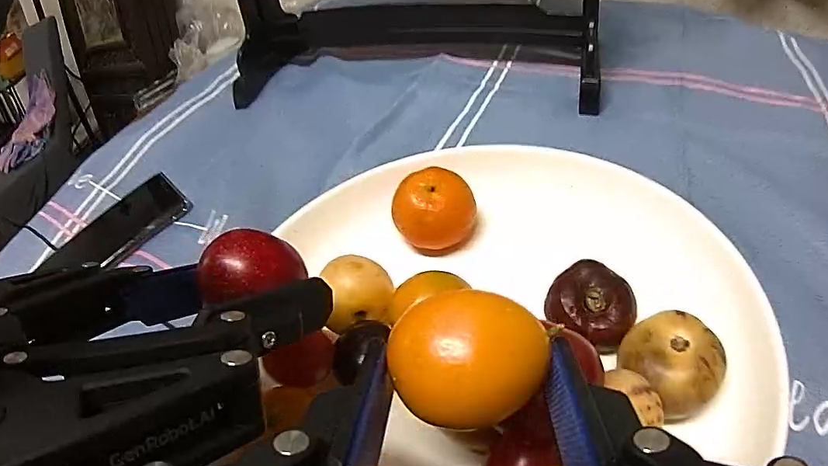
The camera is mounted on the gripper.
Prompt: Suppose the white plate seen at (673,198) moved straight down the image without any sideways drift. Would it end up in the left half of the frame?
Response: no

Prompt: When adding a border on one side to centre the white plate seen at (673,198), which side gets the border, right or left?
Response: right

